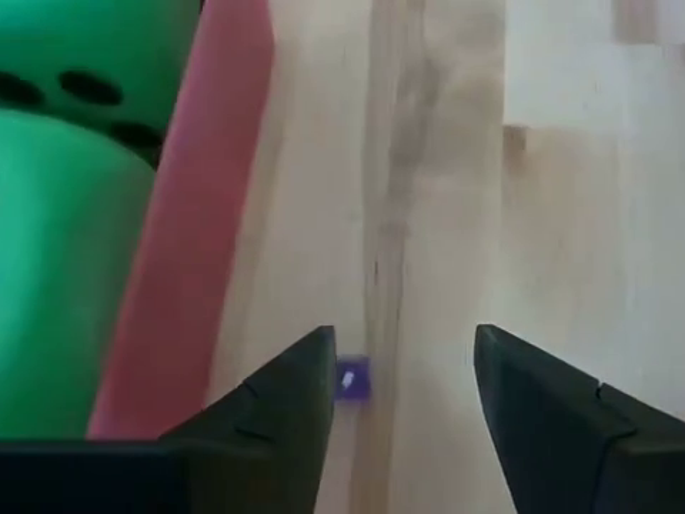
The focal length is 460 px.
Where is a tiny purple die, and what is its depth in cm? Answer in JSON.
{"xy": [354, 384], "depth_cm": 14.4}
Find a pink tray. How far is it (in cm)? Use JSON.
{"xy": [160, 351], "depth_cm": 11.5}
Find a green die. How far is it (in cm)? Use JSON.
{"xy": [27, 190], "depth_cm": 9.4}
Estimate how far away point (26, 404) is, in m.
0.086
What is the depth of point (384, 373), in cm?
15.6
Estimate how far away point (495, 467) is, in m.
0.145
